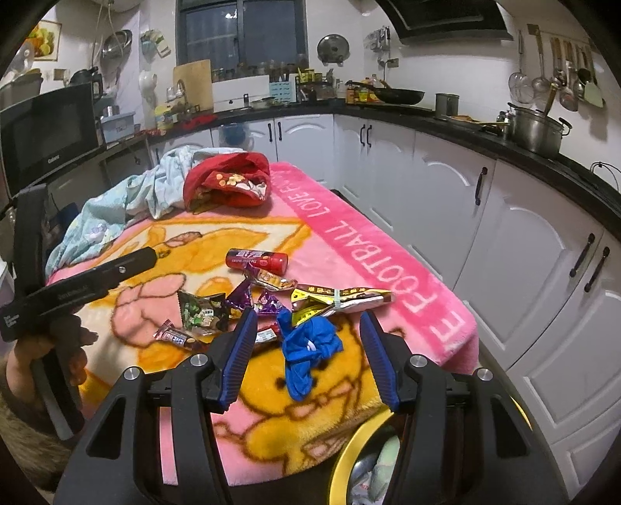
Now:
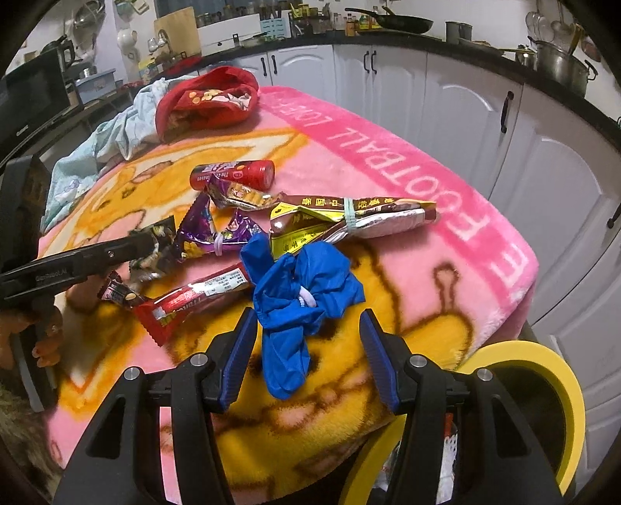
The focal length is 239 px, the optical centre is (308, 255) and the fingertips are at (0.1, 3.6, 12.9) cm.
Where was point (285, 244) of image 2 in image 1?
[299, 316]
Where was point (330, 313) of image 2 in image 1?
[324, 355]
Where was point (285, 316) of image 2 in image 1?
[300, 354]
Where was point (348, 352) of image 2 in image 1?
[334, 376]
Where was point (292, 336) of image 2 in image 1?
[304, 366]
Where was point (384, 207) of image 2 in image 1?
[358, 295]
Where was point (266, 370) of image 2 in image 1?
[289, 384]
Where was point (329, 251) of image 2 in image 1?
[324, 321]
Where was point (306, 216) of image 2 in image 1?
[312, 300]
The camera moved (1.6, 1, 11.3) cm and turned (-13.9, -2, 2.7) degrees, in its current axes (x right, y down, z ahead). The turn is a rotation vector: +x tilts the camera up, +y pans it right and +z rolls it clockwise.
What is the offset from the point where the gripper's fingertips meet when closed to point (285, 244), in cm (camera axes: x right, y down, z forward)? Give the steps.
Match in image 1: (299, 316)
Lens distortion: small
With the camera's turn undone = (299, 316) rotated by (13.9, 2, -2.7) degrees = (309, 257)
Parallax in x = 309 - 285 = 24 px
Pixels from centre = 309 - 308 = 1 px
Depth = (focal length × move right - pixels from centre × move ahead) / parallax = (239 × 1.6 - 1 × 11.3) / 24 = (382.4 - 11.3) / 24 = 371.1 / 24 = 15.5 cm
Right of the camera = (x - centre x) × depth / focal length = (285 - 308) × 15.5 / 239 = -1.5 cm
Down from the camera = (y - centre y) × depth / focal length = (244 - 255) × 15.5 / 239 = -0.7 cm
From the fingertips = (right, down, depth) - fingertips = (-1.5, -0.7, 15.5) - (0.1, 3.6, 12.9) = (-1.6, -4.3, 2.6) cm
Is that point where the fingertips would close? no
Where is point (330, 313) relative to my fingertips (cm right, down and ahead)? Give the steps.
Match in image 1: (324, 355)
Lens distortion: too large to triangulate
Depth ≈ 12.8 cm
Right of the camera = (x - centre x) × depth / focal length = (330 - 308) × 12.8 / 239 = 1.2 cm
Down from the camera = (y - centre y) × depth / focal length = (313 - 255) × 12.8 / 239 = 3.1 cm
From the fingertips = (right, down, depth) - fingertips = (1.2, 3.1, 12.8) - (0.1, 3.6, 12.9) = (1.1, -0.5, -0.1) cm
Is that point where the fingertips would close? yes
